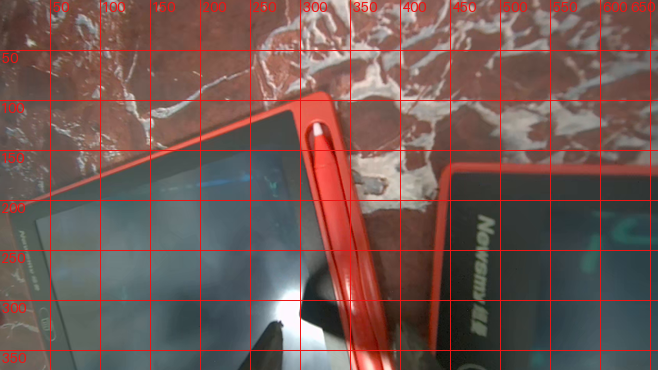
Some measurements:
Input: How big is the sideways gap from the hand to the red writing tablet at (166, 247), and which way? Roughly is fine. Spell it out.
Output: left eight centimetres
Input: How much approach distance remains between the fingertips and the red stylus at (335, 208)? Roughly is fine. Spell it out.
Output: two centimetres
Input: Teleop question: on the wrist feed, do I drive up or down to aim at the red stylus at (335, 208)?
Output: up
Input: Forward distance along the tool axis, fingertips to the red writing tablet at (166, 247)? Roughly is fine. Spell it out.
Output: four centimetres
